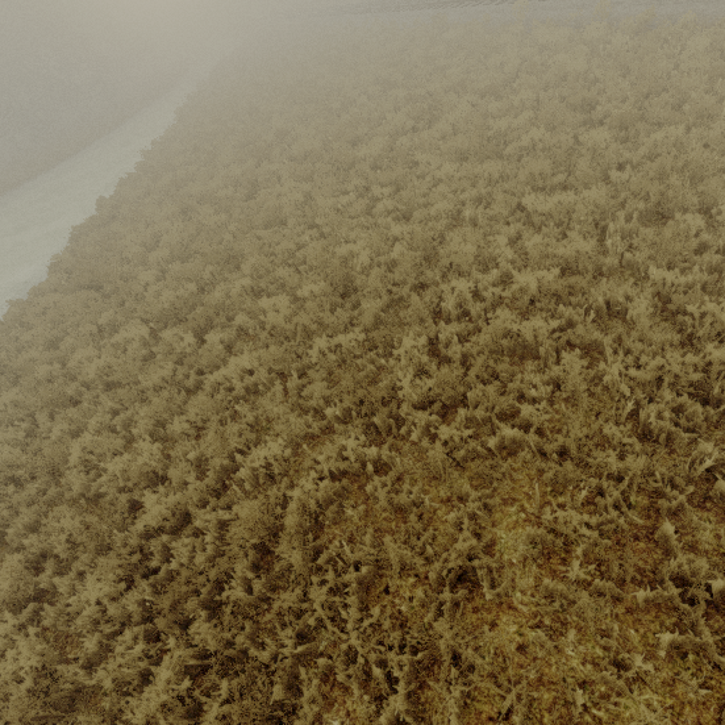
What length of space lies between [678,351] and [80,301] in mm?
13507

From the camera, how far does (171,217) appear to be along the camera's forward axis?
14396 mm

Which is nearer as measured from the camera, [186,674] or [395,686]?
[395,686]

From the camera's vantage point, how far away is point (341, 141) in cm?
1361

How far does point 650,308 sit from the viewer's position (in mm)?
5492

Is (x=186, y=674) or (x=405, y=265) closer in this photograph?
(x=186, y=674)

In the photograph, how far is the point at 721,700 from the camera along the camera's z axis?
329 cm

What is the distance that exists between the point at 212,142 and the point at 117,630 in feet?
67.6

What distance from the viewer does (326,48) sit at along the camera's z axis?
27245 millimetres

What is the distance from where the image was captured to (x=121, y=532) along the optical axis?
6134 millimetres

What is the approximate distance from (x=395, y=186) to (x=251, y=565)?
9.06m

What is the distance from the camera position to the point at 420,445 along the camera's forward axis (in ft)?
18.3

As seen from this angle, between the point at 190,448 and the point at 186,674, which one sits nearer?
the point at 186,674

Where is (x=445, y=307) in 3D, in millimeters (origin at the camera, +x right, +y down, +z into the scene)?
(1393, -934, 6907)

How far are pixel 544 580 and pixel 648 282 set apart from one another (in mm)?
4413

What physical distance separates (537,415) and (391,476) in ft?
6.74

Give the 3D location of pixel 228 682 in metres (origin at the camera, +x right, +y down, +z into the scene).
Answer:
(-1.35, 3.24, 4.52)

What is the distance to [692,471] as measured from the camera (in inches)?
165

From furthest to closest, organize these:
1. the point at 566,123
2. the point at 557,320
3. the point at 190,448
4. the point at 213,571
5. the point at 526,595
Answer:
the point at 566,123
the point at 190,448
the point at 557,320
the point at 213,571
the point at 526,595

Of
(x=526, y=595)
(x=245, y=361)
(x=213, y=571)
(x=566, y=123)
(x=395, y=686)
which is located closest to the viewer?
(x=395, y=686)

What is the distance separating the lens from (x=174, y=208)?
1441 centimetres

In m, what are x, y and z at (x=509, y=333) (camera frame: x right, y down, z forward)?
(2.21, -0.44, 6.17)

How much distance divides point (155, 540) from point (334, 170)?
10616 mm
